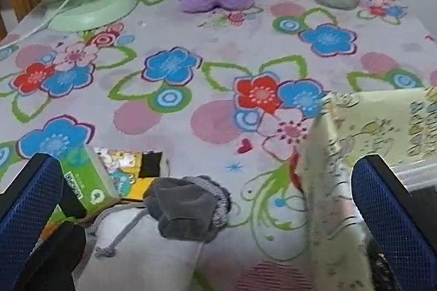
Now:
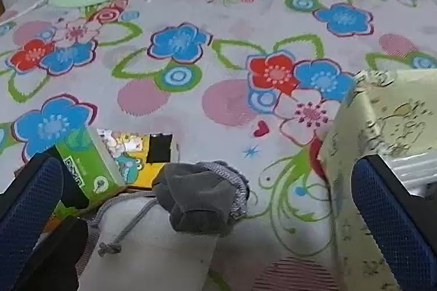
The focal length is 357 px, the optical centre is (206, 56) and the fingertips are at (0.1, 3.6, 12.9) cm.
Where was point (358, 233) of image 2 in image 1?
[324, 239]
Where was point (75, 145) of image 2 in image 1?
[75, 162]
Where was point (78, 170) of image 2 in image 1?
[77, 184]
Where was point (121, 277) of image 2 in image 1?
[115, 278]
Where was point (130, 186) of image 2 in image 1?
[123, 198]
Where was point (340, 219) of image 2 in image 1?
[312, 227]
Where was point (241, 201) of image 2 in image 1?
[221, 211]
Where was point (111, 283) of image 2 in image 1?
[106, 284]
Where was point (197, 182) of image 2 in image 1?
[181, 194]
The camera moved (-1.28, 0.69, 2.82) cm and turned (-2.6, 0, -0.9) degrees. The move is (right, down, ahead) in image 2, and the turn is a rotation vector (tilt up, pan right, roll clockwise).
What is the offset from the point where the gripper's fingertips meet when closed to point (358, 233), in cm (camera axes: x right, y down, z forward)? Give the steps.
Same point in image 1: (324, 239)
Lens distortion: too large to triangulate
Depth ≈ 15.9 cm
Right of the camera ≈ 8.1 cm
Down from the camera ≈ 9.3 cm
From the fingertips = (right, down, depth) - fingertips = (8.1, 9.3, 15.9) - (0.1, 3.6, 12.9) = (8.0, 5.7, 3.0) cm
Between the fingers? no
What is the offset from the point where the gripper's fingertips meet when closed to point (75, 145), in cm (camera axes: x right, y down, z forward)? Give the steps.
Same point in image 1: (75, 162)
Lens distortion: too large to triangulate
Depth ≈ 22.9 cm
Right of the camera ≈ -9.0 cm
Down from the camera ≈ 6.1 cm
From the fingertips = (right, down, depth) - fingertips = (-9.0, 6.1, 22.9) - (0.1, 3.6, 12.9) = (-9.1, 2.5, 10.0) cm
Between the fingers? no
